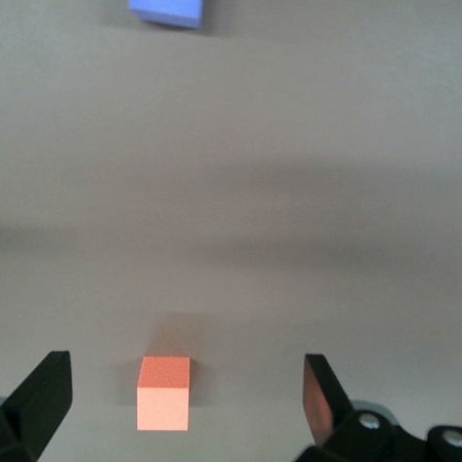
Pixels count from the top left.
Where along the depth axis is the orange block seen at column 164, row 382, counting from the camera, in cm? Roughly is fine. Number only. 46
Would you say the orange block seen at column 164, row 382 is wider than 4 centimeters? Yes
